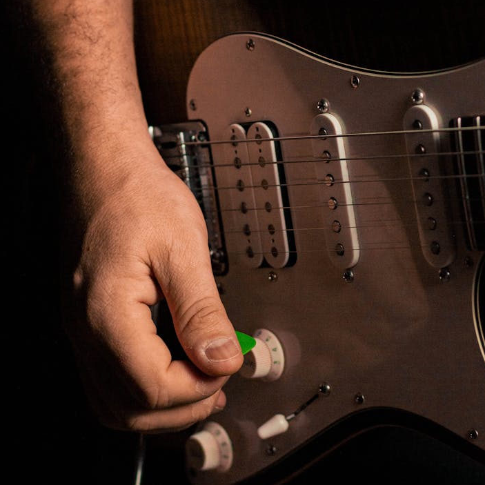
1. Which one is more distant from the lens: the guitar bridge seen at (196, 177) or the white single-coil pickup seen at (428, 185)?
guitar bridge
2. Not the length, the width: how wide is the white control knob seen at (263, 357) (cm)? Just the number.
2.5
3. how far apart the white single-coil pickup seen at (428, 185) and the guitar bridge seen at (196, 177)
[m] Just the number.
0.138
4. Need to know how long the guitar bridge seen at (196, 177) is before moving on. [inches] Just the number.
3.1
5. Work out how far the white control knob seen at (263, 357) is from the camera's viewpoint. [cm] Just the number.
45.5
